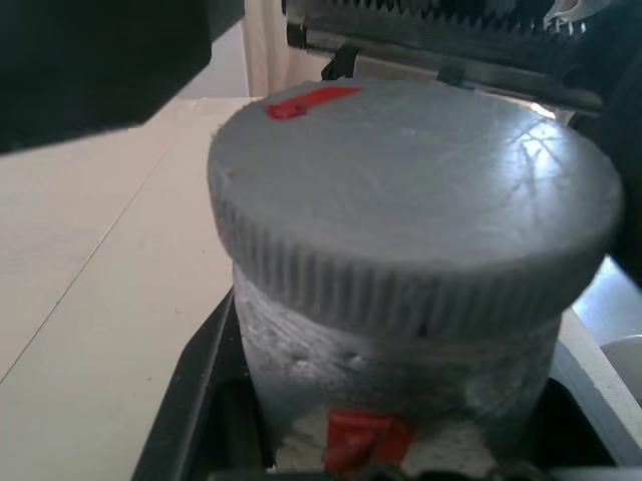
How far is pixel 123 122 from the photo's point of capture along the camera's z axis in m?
0.069

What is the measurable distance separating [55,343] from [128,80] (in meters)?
0.243

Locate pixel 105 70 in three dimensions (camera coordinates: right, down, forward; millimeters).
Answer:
(-35, -28, 63)

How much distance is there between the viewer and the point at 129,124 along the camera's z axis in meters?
0.071

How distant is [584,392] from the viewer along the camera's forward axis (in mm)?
62

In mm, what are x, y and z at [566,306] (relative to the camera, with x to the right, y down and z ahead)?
(34, 9, 54)

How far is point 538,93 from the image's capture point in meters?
0.070

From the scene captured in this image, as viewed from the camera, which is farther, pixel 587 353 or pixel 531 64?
pixel 587 353

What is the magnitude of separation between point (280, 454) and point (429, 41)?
0.263 ft

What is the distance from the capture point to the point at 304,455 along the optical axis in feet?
0.206

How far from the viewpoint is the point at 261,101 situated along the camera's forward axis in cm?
7.0

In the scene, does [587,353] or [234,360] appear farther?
[587,353]

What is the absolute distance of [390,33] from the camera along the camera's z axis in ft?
0.256

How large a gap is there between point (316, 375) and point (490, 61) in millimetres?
64

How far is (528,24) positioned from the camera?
2.65 inches

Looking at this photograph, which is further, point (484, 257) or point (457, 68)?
point (457, 68)
